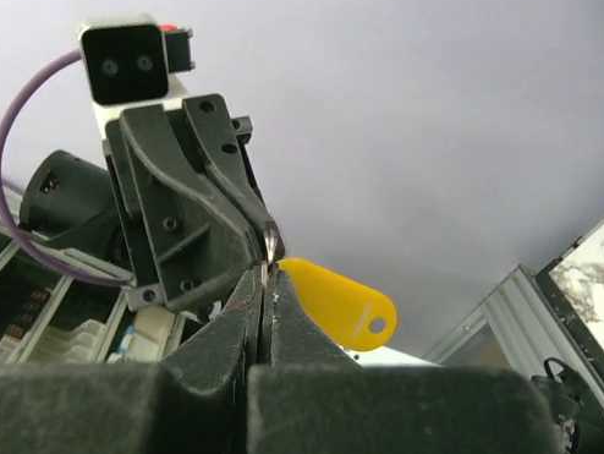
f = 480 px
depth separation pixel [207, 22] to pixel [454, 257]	19.6 centimeters
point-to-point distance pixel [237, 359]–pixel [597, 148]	71.9 centimeters
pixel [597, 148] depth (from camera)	65.6 centimeters
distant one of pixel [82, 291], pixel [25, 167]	pixel [82, 291]
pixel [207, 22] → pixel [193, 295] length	45.5 centimeters
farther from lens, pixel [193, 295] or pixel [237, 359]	pixel [193, 295]
